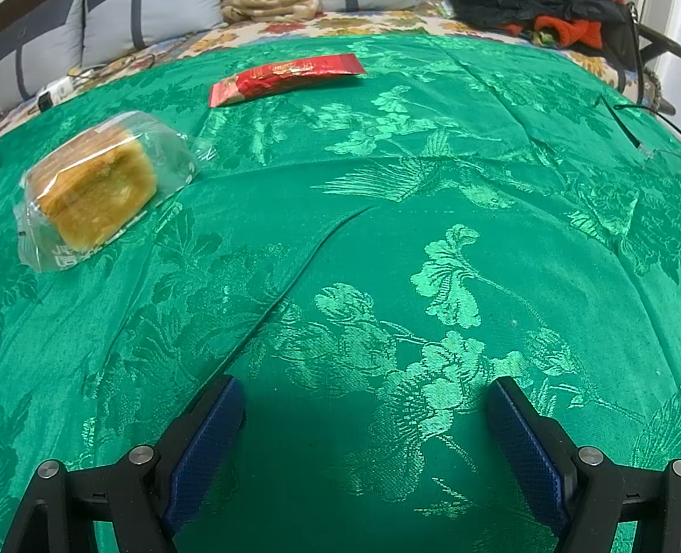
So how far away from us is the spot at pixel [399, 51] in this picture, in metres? Around 0.369 m
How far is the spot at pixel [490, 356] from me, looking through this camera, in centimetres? Around 12.7 cm
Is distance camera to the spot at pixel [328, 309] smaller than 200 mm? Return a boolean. True
